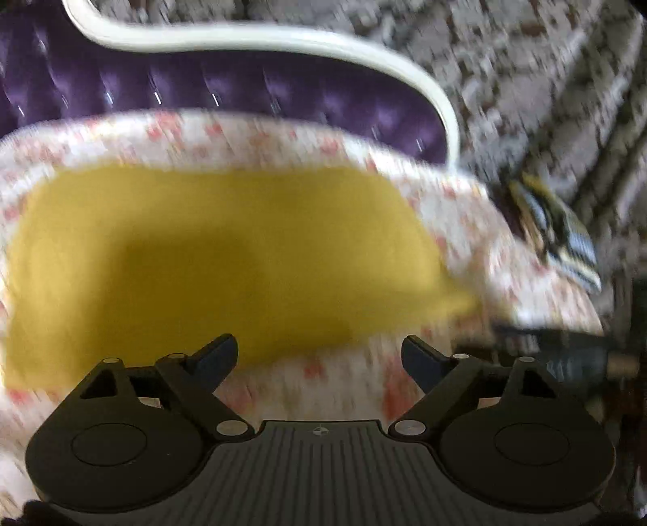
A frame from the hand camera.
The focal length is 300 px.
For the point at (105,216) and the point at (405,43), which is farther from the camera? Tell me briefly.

Probably the point at (405,43).

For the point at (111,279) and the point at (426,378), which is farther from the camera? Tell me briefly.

Probably the point at (111,279).

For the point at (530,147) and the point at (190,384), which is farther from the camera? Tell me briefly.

Probably the point at (530,147).

